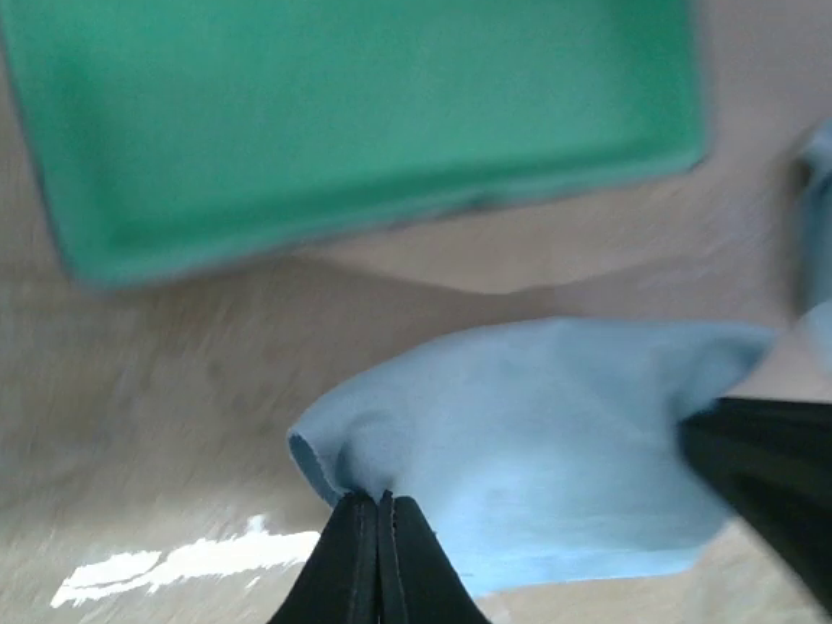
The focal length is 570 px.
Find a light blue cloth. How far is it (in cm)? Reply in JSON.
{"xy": [558, 455], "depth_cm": 14.4}
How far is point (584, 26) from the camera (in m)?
0.152
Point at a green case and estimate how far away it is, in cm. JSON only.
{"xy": [341, 109], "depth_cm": 13.4}
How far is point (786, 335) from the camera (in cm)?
18.6
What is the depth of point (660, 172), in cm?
16.5
